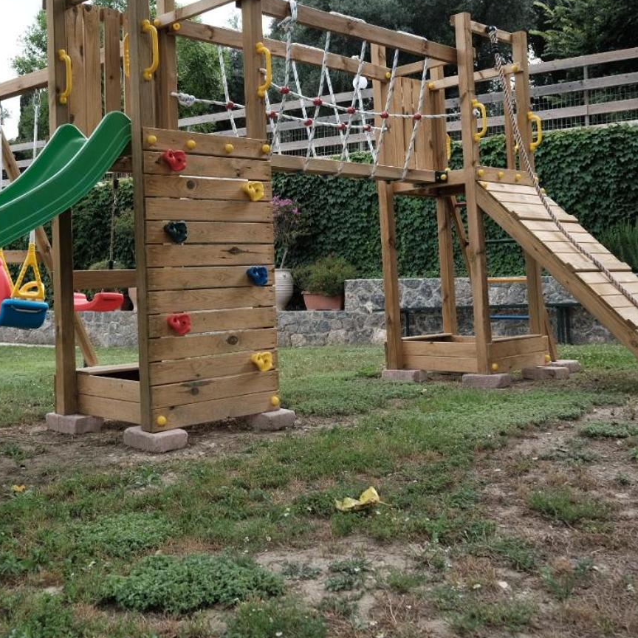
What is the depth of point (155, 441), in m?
4.891
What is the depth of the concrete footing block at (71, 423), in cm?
558.2
